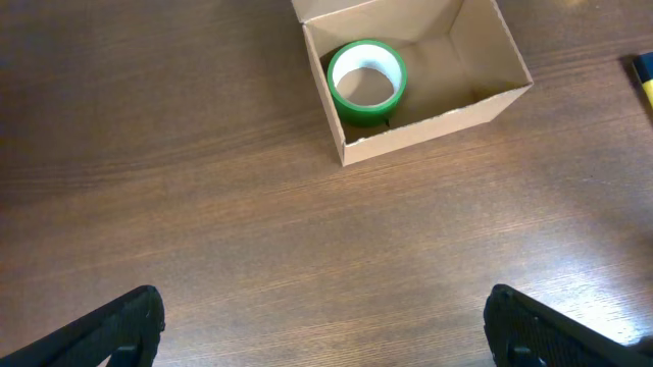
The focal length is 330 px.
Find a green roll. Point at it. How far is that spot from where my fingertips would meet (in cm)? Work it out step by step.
Where the fingertips would meet: at (324, 301), depth ≈ 9.5 cm
Green roll: at (370, 54), depth ≈ 39.3 cm
Forward = object depth - fingertip depth = 39.3 - 9.5 = 29.8 cm
Right of the fingertips ≈ 5.2 cm
Down from the fingertips ≈ -18.8 cm
Total distance = √(forward² + right² + down²) = √(29.8² + 5.2² + (-18.8)²) = 35.6 cm
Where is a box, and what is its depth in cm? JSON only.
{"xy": [450, 37], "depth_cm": 43.7}
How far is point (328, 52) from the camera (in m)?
0.418
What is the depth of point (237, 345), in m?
0.382
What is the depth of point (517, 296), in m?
0.083
